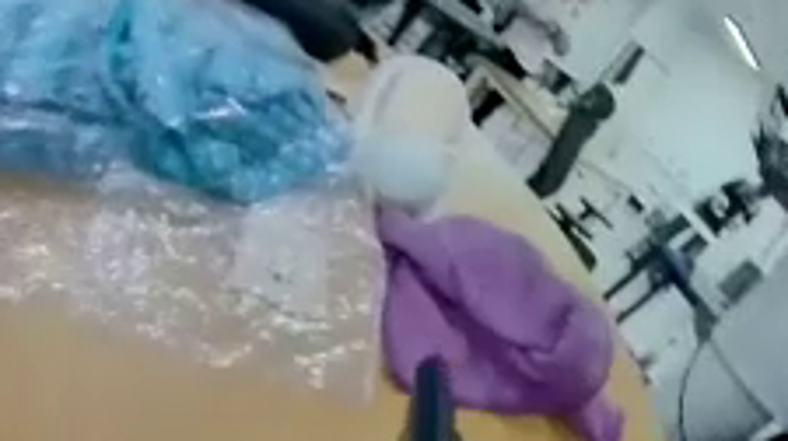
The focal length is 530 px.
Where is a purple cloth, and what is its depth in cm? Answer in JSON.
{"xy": [474, 295], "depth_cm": 27.5}
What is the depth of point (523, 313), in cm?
27.6
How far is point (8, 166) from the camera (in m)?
0.173
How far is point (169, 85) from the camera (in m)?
0.212
